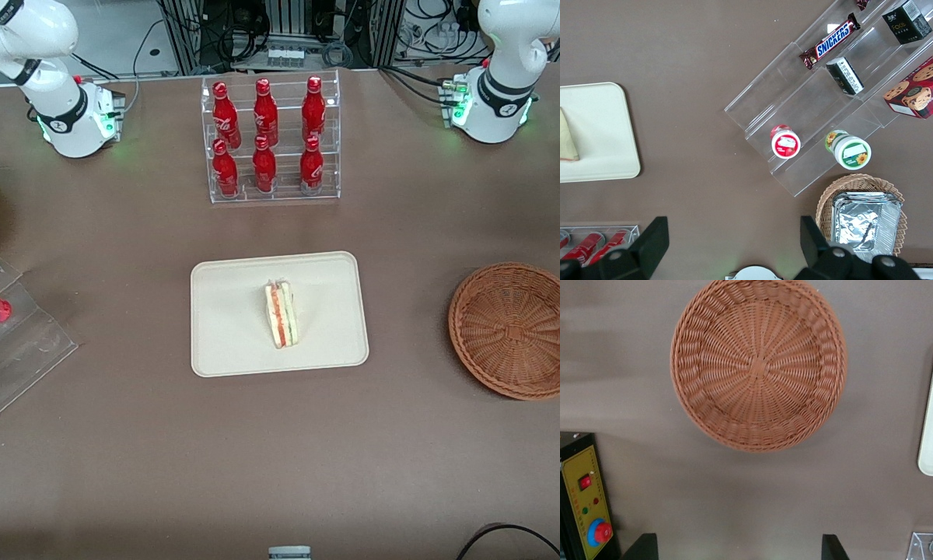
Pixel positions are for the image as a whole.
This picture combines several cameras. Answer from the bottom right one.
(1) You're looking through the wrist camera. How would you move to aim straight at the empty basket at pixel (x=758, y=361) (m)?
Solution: right: 0.008, up: 0.152
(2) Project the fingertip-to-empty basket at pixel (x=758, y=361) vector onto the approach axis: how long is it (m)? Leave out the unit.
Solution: 0.364
